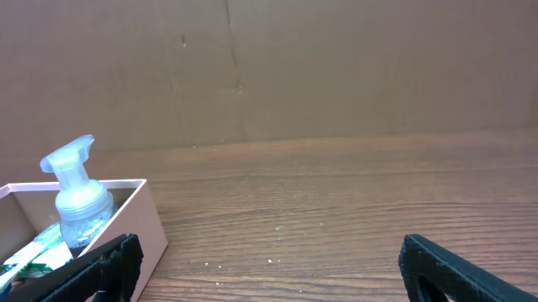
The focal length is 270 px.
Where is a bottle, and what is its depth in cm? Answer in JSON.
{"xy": [80, 201], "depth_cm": 24.6}
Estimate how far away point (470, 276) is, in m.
0.063
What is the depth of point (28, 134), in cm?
66.9
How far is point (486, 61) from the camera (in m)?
0.526
